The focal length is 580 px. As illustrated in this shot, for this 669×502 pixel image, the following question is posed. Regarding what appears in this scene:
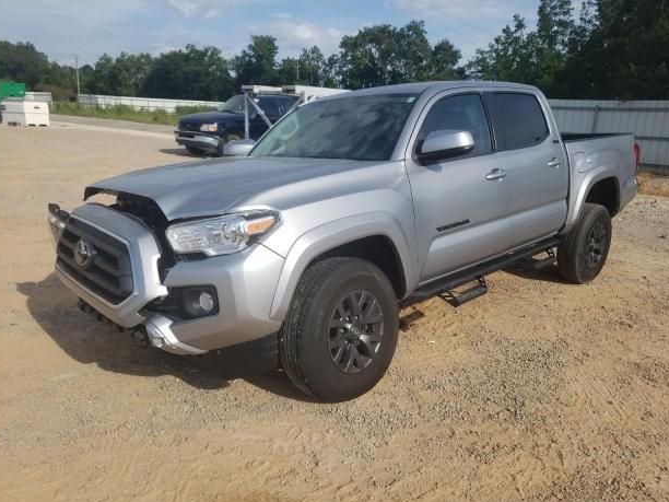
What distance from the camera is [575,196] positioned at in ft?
16.8

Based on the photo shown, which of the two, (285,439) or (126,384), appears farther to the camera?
(126,384)

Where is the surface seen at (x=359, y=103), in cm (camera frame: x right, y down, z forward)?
(18, -109, 426)

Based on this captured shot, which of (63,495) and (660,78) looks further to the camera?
(660,78)

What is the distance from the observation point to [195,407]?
3.30m

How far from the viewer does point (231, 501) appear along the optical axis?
2536 millimetres

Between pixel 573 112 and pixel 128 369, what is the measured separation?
17.4 meters

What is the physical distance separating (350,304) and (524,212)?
6.56ft

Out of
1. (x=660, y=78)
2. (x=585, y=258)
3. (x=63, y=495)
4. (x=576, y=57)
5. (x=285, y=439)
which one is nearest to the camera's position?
(x=63, y=495)

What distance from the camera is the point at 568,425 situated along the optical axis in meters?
3.11

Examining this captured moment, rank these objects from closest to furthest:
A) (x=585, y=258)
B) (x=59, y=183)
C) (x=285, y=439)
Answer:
(x=285, y=439) < (x=585, y=258) < (x=59, y=183)

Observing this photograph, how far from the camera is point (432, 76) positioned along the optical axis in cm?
7643

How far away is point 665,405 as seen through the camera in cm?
333

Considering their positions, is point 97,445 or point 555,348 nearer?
point 97,445

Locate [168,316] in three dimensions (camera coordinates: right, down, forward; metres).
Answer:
(-0.82, 0.33, 2.88)

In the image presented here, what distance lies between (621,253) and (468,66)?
48.4 metres

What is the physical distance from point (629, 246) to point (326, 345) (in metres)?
5.53

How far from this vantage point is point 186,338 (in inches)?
112

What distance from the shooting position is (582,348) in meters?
4.13

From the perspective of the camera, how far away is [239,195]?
2953 mm

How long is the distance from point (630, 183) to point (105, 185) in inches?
202

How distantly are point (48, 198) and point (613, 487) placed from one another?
9187 millimetres

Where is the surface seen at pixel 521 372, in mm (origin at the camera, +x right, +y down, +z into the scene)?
(1217, 788, 3743)
